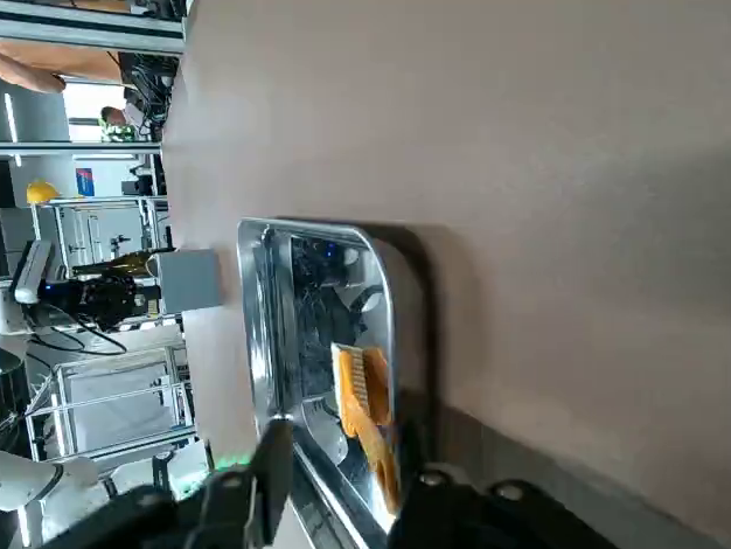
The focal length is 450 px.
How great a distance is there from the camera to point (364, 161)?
20.8cm

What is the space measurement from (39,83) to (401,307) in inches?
101.36

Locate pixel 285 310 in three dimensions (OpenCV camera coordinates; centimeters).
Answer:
(-6.4, 2.8, 36.2)

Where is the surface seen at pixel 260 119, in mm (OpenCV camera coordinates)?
(-85, -126, 369)

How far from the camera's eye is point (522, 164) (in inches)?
4.80

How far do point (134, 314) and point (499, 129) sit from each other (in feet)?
2.547

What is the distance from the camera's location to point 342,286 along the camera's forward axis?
246 mm

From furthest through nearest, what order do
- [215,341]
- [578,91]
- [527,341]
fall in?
[215,341]
[527,341]
[578,91]

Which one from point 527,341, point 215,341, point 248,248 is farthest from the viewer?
point 215,341

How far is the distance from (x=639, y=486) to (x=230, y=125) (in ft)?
1.598

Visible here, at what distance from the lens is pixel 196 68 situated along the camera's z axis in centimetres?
66.7

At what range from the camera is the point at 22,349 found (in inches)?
30.10

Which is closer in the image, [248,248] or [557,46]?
[557,46]

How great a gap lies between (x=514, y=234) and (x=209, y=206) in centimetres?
65.6

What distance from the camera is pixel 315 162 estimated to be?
0.265 meters

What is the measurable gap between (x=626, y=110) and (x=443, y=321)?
91 millimetres

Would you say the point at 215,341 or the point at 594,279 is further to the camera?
the point at 215,341

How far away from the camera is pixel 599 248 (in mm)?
103

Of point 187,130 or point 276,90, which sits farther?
point 187,130

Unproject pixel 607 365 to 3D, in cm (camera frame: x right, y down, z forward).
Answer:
(5.7, 2.1, 10.5)

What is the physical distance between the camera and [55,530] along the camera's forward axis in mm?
1045

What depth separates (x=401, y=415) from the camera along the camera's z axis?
0.160 metres

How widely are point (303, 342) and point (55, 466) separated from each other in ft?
3.960
